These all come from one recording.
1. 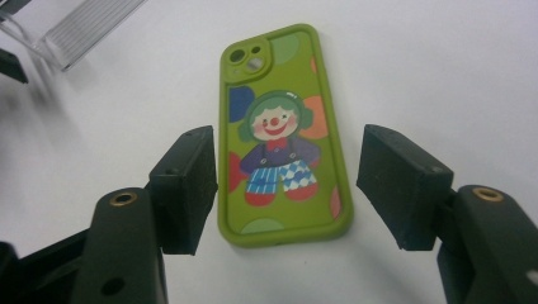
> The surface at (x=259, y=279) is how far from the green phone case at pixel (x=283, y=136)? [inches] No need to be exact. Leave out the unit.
3
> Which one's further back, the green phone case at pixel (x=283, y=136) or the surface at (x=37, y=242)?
surface at (x=37, y=242)
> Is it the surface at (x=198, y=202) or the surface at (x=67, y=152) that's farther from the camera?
surface at (x=67, y=152)
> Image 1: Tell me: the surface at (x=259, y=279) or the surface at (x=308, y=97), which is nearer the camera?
surface at (x=259, y=279)
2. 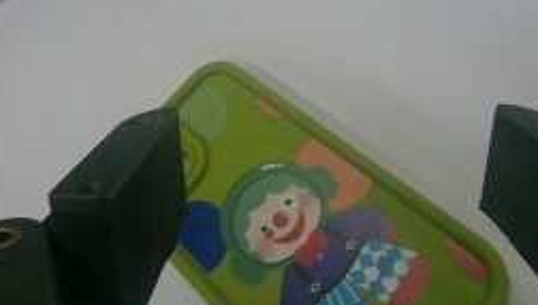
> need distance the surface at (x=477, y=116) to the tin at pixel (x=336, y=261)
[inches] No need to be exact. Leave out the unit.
3
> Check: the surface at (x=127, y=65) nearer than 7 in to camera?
Nope.
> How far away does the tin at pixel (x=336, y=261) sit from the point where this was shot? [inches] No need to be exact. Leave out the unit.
6
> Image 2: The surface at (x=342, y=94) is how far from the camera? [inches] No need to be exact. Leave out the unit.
8
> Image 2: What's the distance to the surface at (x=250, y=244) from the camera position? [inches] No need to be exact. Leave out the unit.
7
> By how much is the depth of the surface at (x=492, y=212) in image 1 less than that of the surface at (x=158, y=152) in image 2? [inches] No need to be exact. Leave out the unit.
1
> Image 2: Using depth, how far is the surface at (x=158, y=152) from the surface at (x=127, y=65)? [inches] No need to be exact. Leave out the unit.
7
